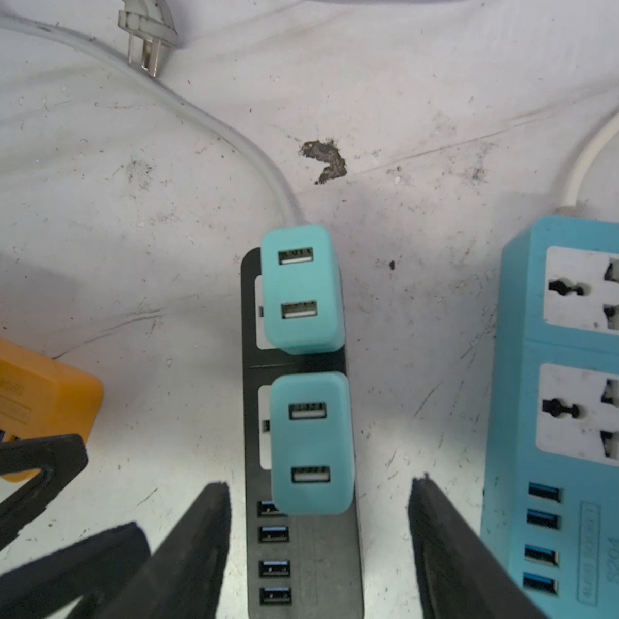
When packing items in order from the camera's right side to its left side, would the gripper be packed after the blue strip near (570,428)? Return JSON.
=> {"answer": "yes"}
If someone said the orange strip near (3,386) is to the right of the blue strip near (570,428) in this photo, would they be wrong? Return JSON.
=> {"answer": "yes"}
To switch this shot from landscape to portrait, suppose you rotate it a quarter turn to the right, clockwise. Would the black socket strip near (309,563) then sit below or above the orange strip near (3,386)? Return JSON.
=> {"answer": "below"}
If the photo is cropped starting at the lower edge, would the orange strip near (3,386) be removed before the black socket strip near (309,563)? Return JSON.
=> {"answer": "no"}
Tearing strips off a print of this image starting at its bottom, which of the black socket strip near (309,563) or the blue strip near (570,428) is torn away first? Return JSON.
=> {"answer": "the black socket strip"}
